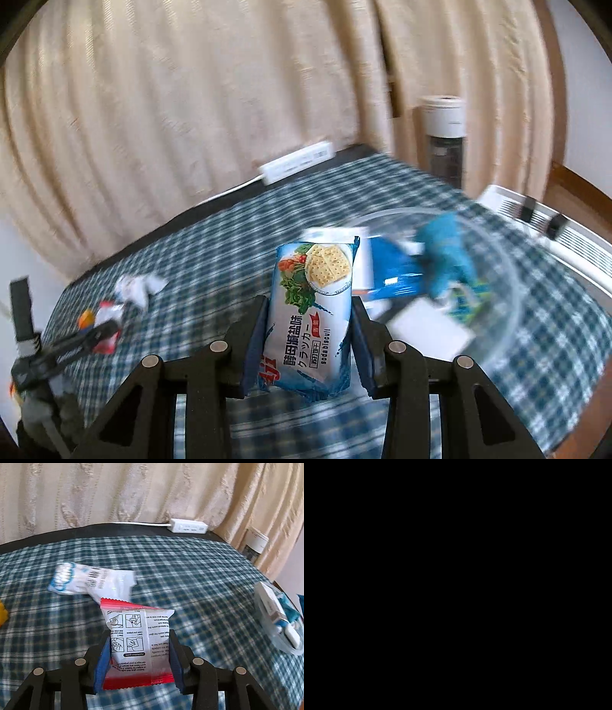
I want to know how far the white power strip near 187,526 is from the camera. -> 0.513 m
How far is the red-and-white sachet near 137,642 away from the white cotton-swab bag near 91,581? -> 0.116 m
I need to know if the checked tablecloth near 187,579 is closer than 0.41 m to the camera. Yes or no? -> Yes
